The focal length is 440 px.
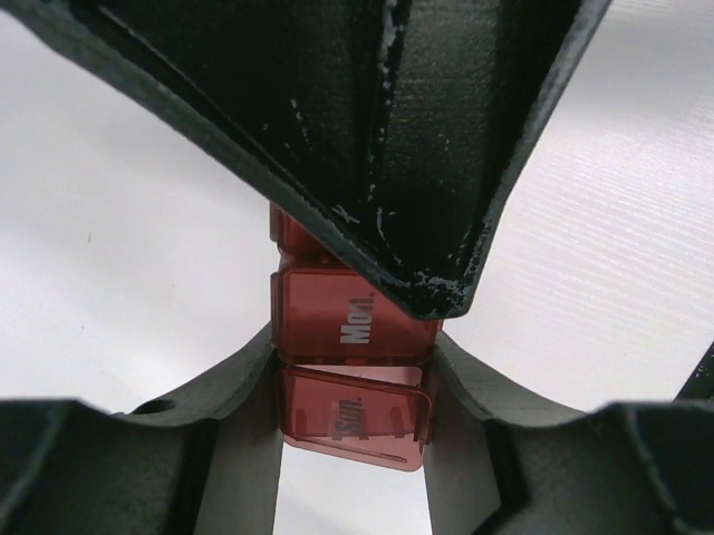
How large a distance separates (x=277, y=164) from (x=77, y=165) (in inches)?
18.46

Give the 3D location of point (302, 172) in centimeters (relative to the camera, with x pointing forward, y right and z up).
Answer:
(6.9, -0.9, 1.6)

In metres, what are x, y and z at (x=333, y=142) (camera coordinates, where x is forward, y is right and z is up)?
(0.068, -0.004, 0.020)

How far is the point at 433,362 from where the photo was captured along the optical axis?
10.6cm

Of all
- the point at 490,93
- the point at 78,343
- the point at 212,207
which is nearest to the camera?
the point at 490,93

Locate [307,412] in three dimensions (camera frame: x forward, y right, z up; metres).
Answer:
(0.113, -0.014, -0.037)

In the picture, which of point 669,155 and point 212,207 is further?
point 212,207

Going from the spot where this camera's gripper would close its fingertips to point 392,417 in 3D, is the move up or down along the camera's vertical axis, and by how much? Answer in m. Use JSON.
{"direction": "down", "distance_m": 0.020}

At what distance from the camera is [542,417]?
0.214ft

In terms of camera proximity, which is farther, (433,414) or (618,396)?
(618,396)

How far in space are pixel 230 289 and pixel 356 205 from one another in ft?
1.14

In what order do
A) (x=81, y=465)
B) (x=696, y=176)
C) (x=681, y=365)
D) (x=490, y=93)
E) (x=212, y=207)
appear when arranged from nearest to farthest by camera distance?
(x=81, y=465), (x=490, y=93), (x=696, y=176), (x=681, y=365), (x=212, y=207)

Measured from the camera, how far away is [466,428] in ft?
0.23

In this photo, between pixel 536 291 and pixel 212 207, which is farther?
pixel 212 207

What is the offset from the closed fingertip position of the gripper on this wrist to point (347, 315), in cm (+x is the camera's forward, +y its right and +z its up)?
(-4.3, -0.1, 0.7)

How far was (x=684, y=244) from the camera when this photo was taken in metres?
0.27

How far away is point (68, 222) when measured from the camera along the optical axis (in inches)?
18.03

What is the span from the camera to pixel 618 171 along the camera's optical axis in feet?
0.89

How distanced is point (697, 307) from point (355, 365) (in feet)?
0.88

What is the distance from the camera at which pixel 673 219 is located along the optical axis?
0.27 meters

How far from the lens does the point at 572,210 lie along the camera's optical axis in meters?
0.29

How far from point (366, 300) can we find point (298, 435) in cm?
4.1

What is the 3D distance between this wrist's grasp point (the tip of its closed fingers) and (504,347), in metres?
0.21

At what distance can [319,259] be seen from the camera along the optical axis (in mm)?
103

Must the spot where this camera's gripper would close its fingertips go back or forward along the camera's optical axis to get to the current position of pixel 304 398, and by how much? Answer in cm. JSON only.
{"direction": "back", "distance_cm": 3.8}

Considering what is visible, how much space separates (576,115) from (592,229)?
7.4 cm

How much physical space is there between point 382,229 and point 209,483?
0.05 m
